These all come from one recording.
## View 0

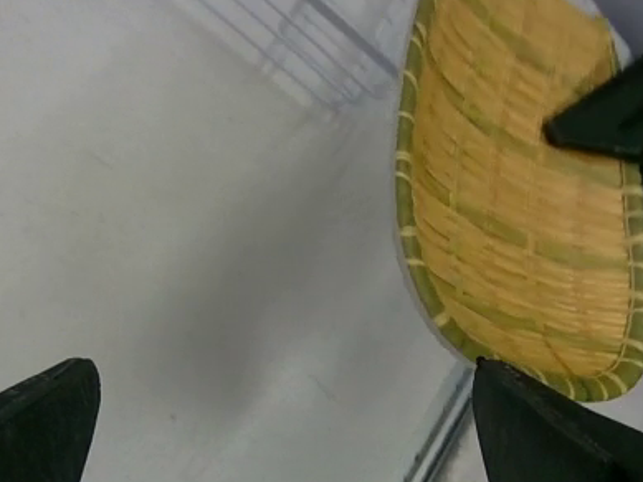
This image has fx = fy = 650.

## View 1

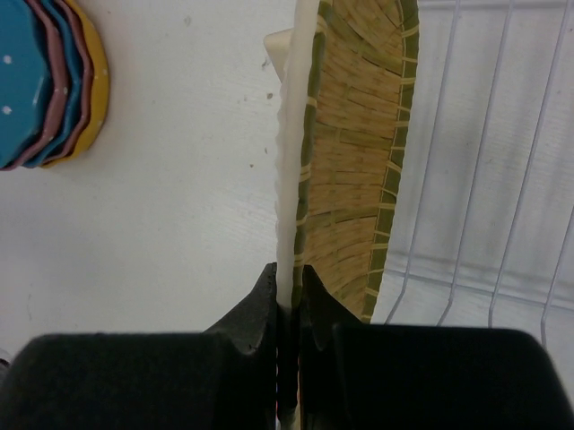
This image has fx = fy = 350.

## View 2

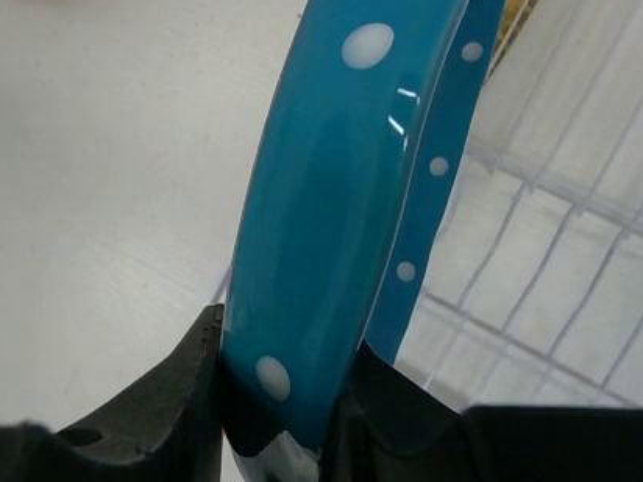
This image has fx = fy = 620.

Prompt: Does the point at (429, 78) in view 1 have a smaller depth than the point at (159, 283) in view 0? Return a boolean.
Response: true

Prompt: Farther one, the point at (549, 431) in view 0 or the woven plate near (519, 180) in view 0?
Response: the woven plate near (519, 180) in view 0

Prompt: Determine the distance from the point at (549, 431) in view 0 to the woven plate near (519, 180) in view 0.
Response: roughly 0.215 meters

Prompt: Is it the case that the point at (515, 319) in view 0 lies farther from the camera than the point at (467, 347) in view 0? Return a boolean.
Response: true

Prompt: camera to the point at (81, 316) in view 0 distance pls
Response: roughly 0.402 meters

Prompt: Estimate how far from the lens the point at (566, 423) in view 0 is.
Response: roughly 0.100 meters

